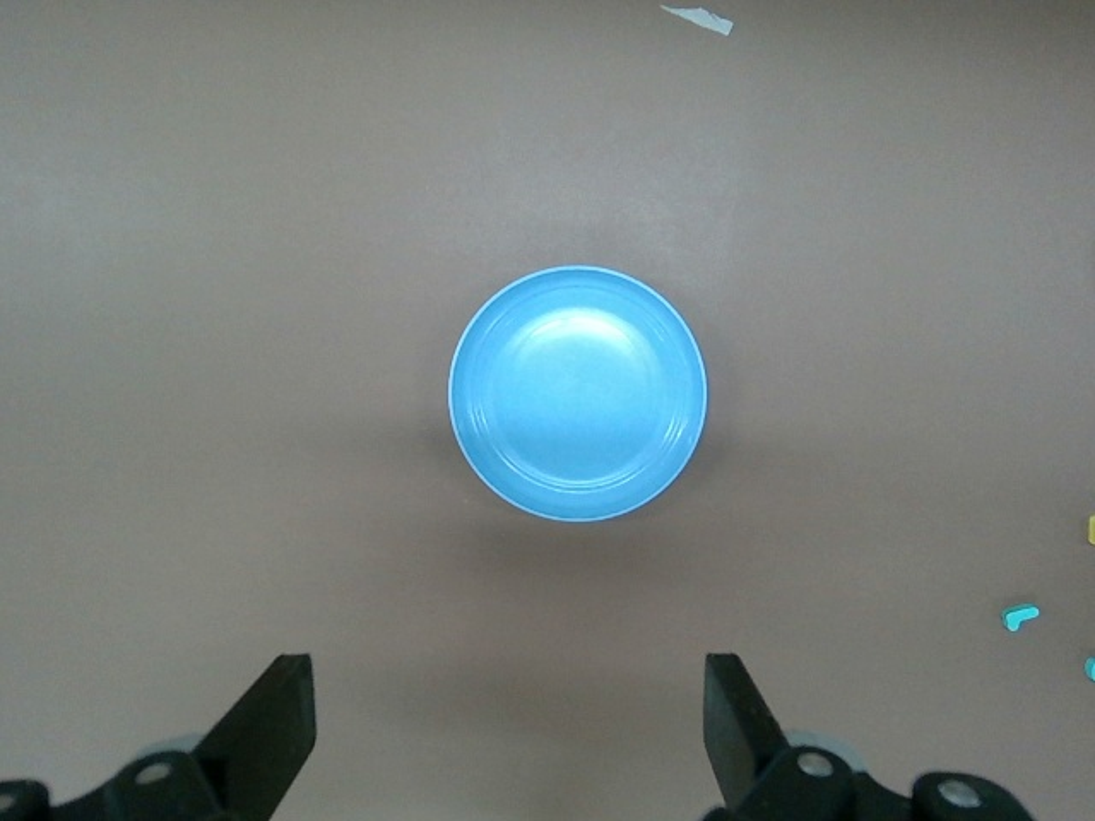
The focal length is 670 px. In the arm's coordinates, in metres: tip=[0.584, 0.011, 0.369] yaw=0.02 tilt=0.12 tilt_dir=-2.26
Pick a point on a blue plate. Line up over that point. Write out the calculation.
Blue plate: at (575, 380)
Where the gripper would land: (577, 410)
Error right in the image ≈ -0.001 m
Error up in the image ≈ 0.024 m
Image right, in the arm's axes = (cos(yaw), sin(yaw)) = (cos(0.02), sin(0.02)) = (1.000, 0.020)
Image up, in the arm's axes = (-sin(yaw), cos(yaw)) = (-0.020, 1.000)
Move = error right × image right + error up × image up = -0.001 × (1.000, 0.020) + 0.024 × (-0.020, 1.000) = (-0.001, 0.024) m
Goal = tip + move = (0.584, 0.011) + (-0.001, 0.024) = (0.583, 0.035) m
Distance to move = √((-0.001)² + 0.024²) = 0.024 m
Lined up to begin with (within 0.02 m)? 0.024 ≥ 0.02, so no
